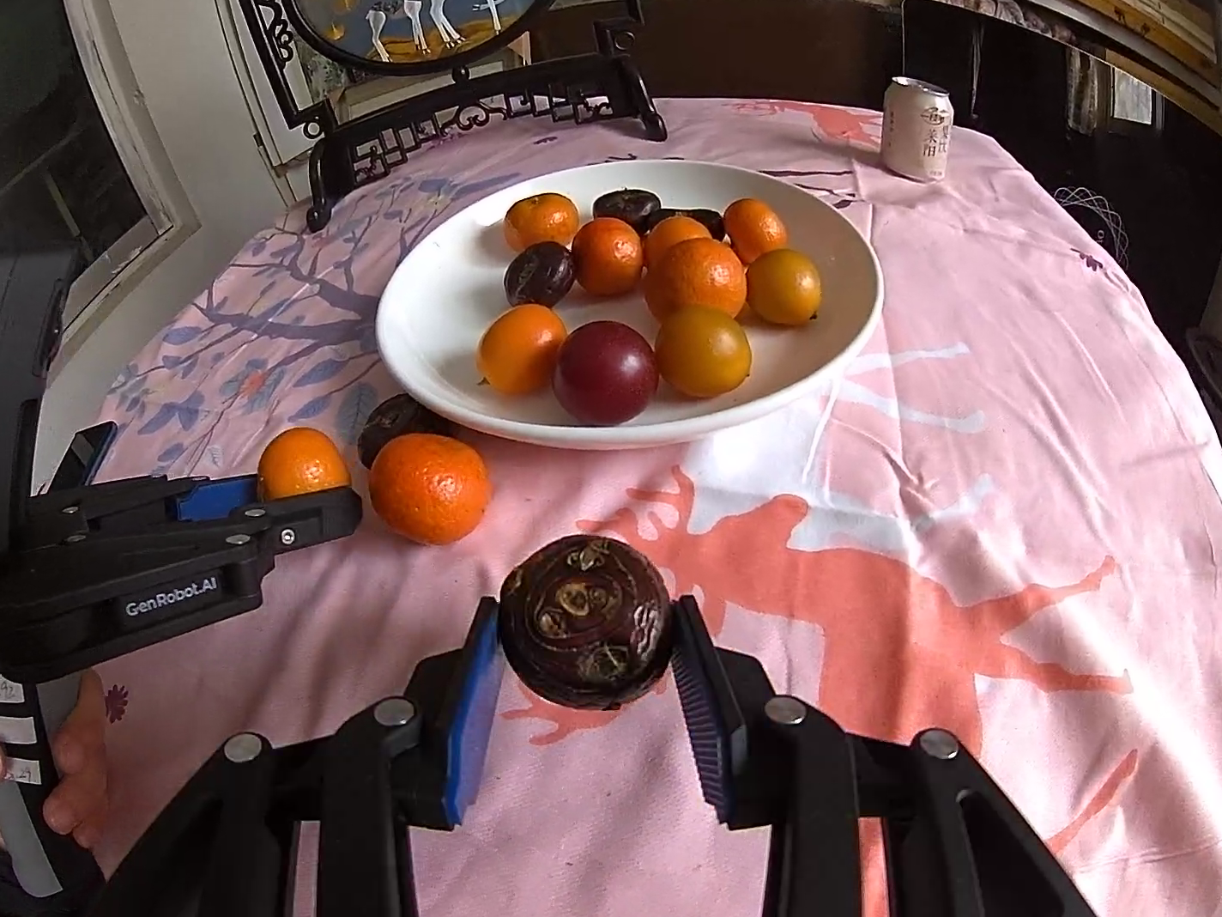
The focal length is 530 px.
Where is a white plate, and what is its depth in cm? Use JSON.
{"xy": [444, 295], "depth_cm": 28.0}
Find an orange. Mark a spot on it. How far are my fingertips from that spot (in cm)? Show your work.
Where the fingertips would meet: pixel (596, 624), depth ≈ 12.9 cm
Orange: pixel (429, 485), depth ≈ 17.3 cm
Forward = object depth − fingertip depth = 17.3 − 12.9 = 4.4 cm
Right of the fingertips ≈ -5.6 cm
Down from the fingertips ≈ -3.4 cm
Distance = √(forward² + right² + down²) = √(4.4² + (-5.6)² + (-3.4)²) = 7.9 cm
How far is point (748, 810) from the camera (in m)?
0.063
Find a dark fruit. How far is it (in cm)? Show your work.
Pixel: (587, 605)
Edge pixels: (499, 622), (671, 622)
Span in pixels = 671 − 499 = 172 px
Real span ≈ 3.7 cm
Distance = focal length × real span ÷ span in pixels = 530 × 3.7 ÷ 172 = 11.4 cm
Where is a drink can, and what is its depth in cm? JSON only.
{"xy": [916, 132], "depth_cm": 30.9}
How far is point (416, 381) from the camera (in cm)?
20.9
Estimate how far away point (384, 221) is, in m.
0.419
